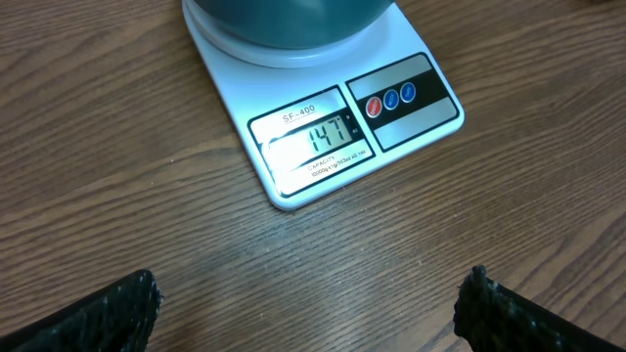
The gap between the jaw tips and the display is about five inches.
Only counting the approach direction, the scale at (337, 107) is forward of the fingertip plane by six inches.
